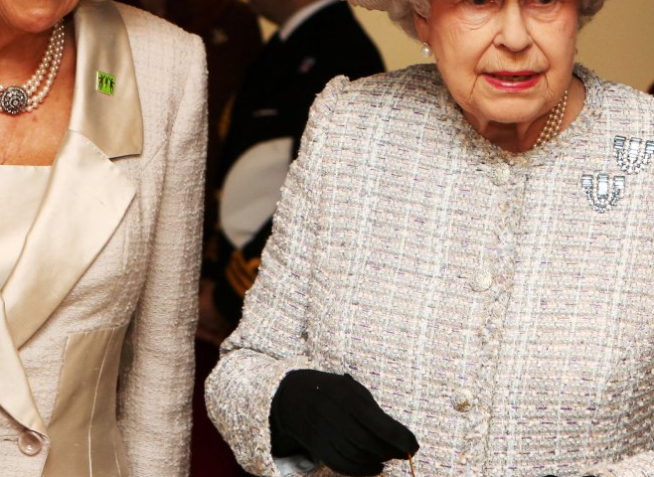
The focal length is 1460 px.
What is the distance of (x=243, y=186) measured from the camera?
3.89 metres

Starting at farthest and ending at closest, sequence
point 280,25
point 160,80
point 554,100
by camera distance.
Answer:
1. point 280,25
2. point 160,80
3. point 554,100

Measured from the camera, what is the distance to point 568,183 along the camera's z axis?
2.01m

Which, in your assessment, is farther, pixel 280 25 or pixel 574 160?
pixel 280 25

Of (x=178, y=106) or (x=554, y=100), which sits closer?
(x=554, y=100)

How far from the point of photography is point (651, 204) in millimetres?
1960

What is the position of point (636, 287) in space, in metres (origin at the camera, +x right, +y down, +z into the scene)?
(0.40, 0.06, 1.93)

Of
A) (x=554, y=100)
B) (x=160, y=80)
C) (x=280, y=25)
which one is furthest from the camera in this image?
(x=280, y=25)

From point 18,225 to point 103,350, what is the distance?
0.23m

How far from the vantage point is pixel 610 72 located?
4.46 meters

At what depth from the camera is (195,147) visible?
92.0 inches

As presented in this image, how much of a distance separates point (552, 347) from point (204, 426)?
238 centimetres

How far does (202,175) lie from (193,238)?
0.11 metres

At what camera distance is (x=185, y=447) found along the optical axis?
238 cm

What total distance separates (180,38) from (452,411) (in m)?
0.81

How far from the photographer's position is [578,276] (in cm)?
196

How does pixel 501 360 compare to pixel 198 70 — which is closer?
pixel 501 360

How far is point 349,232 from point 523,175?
10.0 inches

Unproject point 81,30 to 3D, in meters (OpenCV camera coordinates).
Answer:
(-0.39, -0.33, 2.29)

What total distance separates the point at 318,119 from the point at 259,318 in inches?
12.1

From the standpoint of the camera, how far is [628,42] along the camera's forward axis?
442 cm

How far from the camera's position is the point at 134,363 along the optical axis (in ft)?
7.67

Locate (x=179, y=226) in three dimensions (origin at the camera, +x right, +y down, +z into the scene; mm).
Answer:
(-234, -20, 2302)
